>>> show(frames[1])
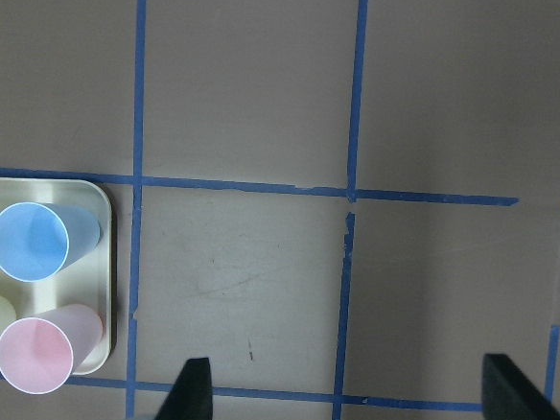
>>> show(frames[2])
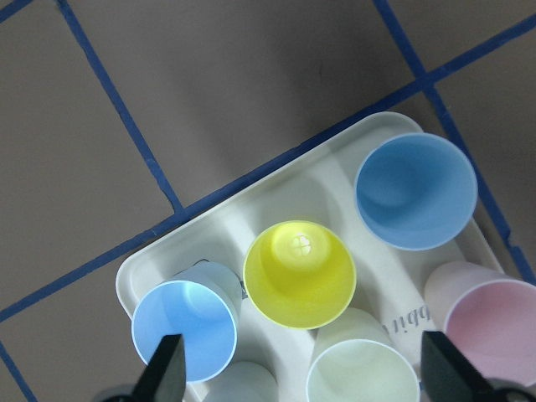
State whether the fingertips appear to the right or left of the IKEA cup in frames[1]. right
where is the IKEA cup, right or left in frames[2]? right
